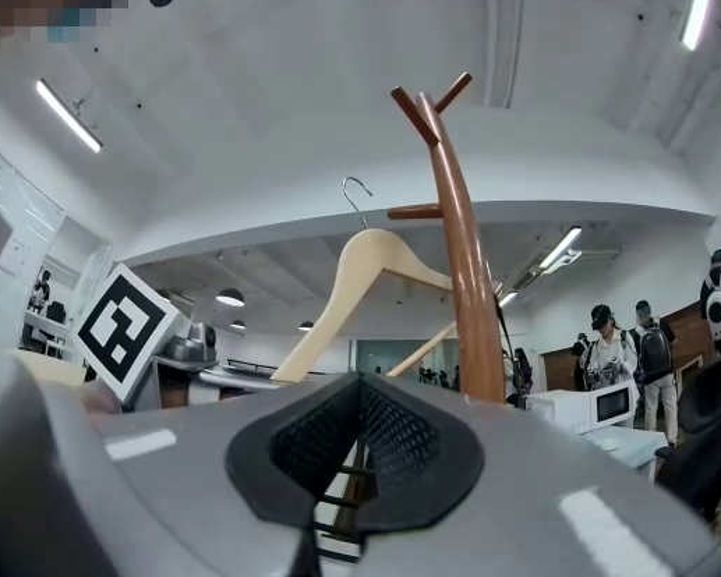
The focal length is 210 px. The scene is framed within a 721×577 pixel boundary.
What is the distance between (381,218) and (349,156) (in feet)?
2.25

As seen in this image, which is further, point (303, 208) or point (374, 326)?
point (374, 326)

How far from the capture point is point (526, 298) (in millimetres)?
5036

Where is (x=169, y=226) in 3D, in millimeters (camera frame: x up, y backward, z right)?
(664, -1847, -2176)

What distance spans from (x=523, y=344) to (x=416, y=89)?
647.0cm

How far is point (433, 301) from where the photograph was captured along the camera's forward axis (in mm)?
5876

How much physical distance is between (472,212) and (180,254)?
8.499 feet

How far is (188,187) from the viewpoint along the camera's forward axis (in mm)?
2049

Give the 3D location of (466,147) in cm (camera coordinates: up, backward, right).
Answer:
(104.9, -127.2, 79.5)

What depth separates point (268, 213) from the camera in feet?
4.69

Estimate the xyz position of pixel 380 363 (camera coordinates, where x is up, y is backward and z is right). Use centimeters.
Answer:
(-213.5, -585.8, 55.1)

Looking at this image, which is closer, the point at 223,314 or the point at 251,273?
the point at 251,273

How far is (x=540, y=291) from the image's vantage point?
4585 millimetres

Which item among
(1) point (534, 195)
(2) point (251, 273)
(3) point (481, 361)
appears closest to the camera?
(3) point (481, 361)

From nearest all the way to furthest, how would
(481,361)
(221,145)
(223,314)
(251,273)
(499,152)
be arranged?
1. (481,361)
2. (499,152)
3. (221,145)
4. (251,273)
5. (223,314)

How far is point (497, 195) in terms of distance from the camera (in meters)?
1.04

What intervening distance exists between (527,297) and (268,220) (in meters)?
6.49

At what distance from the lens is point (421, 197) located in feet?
3.81

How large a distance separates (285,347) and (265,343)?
724 millimetres

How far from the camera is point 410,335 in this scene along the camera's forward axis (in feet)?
18.91

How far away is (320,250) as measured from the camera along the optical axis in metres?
4.19

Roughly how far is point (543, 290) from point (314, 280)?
6.09 m
